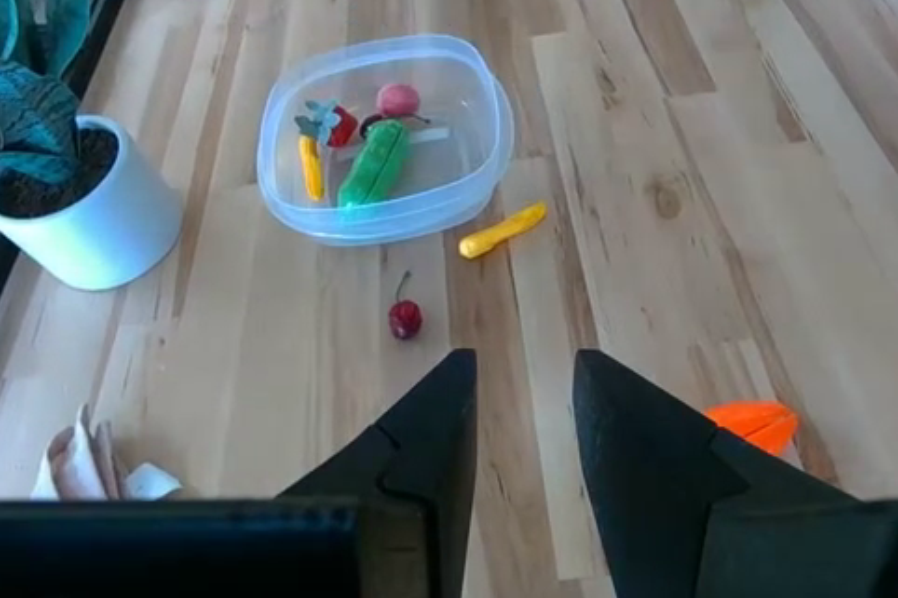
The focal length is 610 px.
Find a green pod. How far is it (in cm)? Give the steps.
Position in the image: (375, 168)
Endpoints: (355, 157), (397, 178)
Apparent size = √((397 − 355)² + (178 − 157)²) = 47 px
Actual size ≈ 3.3 cm
Distance = focal length × actual size ÷ apparent size = 610 × 3.3 ÷ 47 = 42.8 cm
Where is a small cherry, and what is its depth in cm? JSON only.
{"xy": [405, 313], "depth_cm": 36.7}
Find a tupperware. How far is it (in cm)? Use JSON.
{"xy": [462, 146], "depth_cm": 46.1}
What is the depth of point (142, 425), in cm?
36.1
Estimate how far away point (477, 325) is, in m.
0.374
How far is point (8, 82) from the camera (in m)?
0.296
